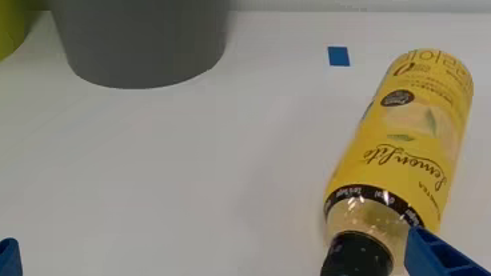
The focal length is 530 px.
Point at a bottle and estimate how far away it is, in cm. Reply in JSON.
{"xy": [403, 159], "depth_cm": 28.0}
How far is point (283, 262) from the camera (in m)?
0.303
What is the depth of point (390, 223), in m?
0.263
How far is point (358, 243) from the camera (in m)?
0.256
